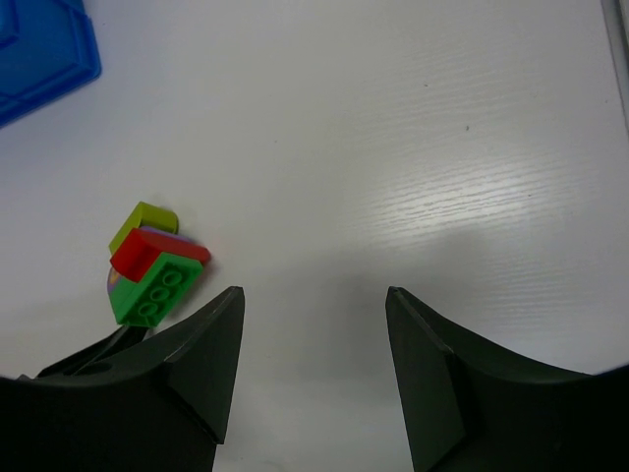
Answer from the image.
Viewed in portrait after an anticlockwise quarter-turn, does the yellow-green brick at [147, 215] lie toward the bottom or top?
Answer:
Bottom.
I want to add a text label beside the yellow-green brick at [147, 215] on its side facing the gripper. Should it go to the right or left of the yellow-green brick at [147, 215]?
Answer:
Right.
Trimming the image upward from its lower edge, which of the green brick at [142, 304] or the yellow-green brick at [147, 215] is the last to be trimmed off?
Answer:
The yellow-green brick.
